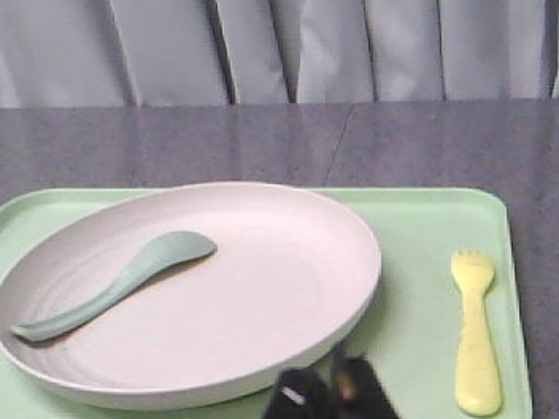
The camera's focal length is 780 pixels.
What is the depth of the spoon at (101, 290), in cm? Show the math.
Real size ≈ 13.7 cm
Endpoints: (17, 338), (202, 235)
Apparent size = √((202 − 17)² + (338 − 235)²) = 212 px
Distance = focal length × real size ÷ apparent size = 780 × 13.7 ÷ 212 = 50.4 cm
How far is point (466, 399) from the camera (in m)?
0.378
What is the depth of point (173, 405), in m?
0.370
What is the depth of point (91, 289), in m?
0.493
